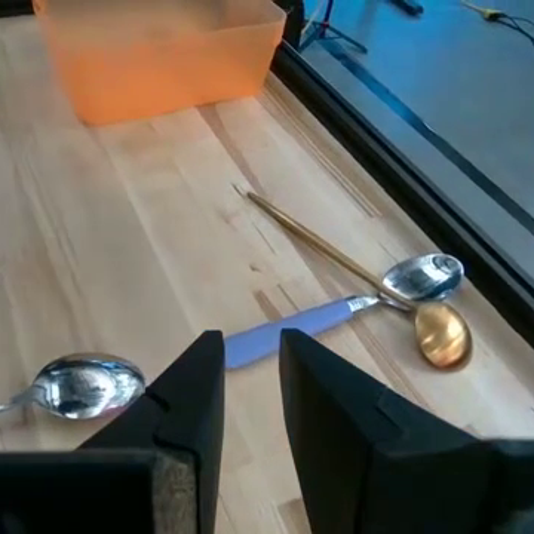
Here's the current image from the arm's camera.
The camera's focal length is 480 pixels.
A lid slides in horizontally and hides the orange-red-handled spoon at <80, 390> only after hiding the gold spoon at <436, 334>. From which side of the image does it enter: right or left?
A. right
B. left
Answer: A
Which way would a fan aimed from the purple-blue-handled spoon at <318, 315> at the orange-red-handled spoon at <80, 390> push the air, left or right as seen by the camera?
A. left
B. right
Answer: A
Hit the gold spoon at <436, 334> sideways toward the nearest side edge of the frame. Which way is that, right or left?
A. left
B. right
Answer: B
